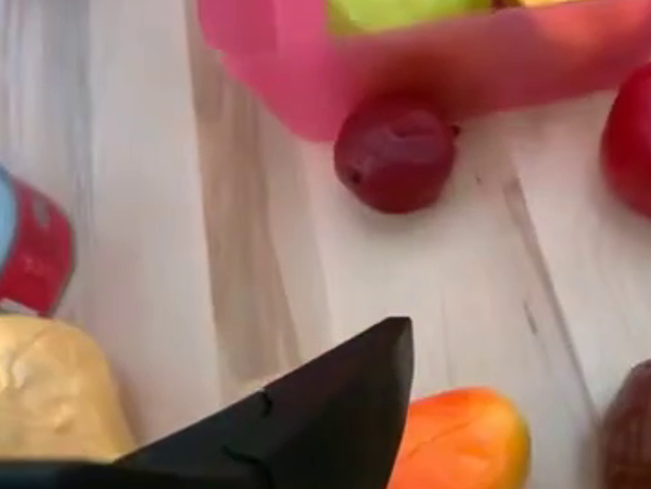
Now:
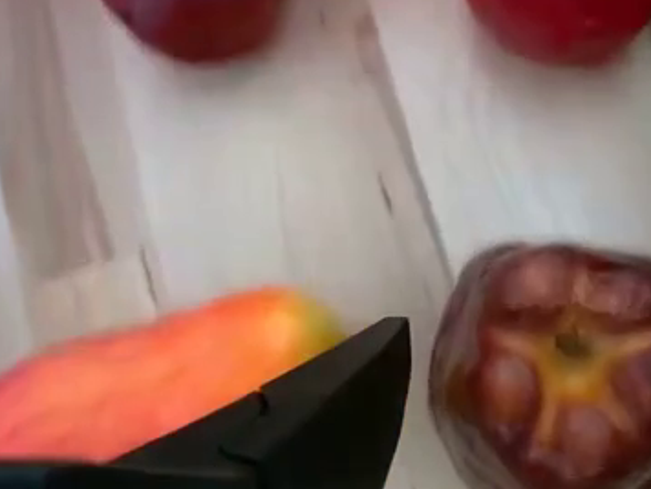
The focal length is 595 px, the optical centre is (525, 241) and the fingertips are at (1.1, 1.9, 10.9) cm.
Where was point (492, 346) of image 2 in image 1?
out of view
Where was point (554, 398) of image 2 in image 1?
out of view
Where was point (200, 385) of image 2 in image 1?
[434, 463]
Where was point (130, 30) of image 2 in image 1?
[351, 188]
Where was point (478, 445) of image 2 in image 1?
out of view
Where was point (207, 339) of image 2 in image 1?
[434, 425]
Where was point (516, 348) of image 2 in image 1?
out of view
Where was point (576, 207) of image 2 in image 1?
out of view
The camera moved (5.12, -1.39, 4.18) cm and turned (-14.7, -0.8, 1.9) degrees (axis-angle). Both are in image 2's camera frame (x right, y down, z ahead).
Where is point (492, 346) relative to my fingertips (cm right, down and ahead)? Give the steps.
Match in image 1: out of view, so can't triangulate
Estimated depth ≈ 11.2 cm
Right of the camera = (x − centre x) × depth / focal length = (492 − 525) × 11.2 / 595 = -0.6 cm
Down from the camera = (y − centre y) × depth / focal length = (346 − 241) × 11.2 / 595 = 2.0 cm
Offset = (right, down, depth) − fingertips = (-0.6, 2.0, 11.2) − (1.1, 1.9, 10.9) = (-1.7, 0.1, 0.3) cm
Between the fingers? yes
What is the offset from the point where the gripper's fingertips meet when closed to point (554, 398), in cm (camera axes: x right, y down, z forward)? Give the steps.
Match in image 1: out of view, so can't triangulate
Estimated depth ≈ 10.7 cm
Right of the camera = (x − centre x) × depth / focal length = (554 − 525) × 10.7 / 595 = 0.5 cm
Down from the camera = (y − centre y) × depth / focal length = (398 − 241) × 10.7 / 595 = 2.8 cm
Offset = (right, down, depth) − fingertips = (0.5, 2.8, 10.7) − (1.1, 1.9, 10.9) = (-0.6, 0.9, -0.2) cm
Between the fingers? yes
